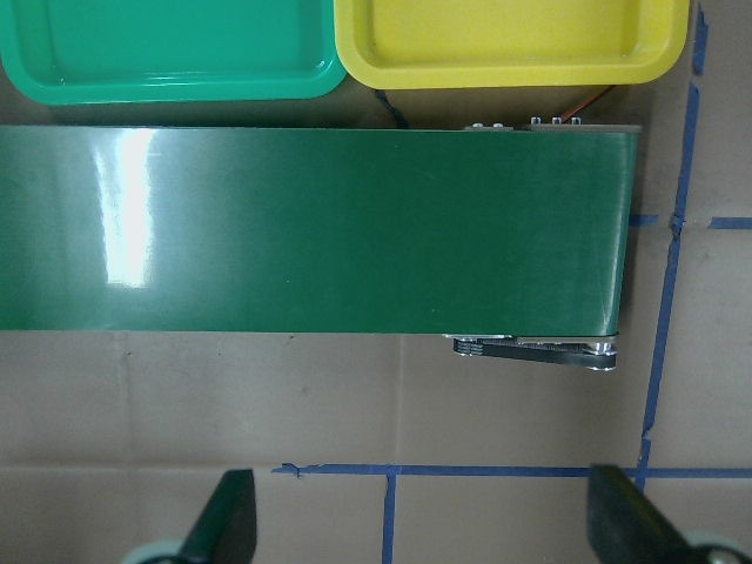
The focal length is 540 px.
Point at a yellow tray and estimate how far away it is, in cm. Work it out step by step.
Position in the image: (395, 44)
Opposite edges: (337, 44), (683, 44)
Size in the image = 683 - 337 = 346 px
Actual size: about 25.7 cm
Distance = focal length * actual size / size in the image = 540 * 25.7 / 346 = 40.1 cm
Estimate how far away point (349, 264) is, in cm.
39.5
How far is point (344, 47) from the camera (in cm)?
40.0
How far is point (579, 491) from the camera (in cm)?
51.8
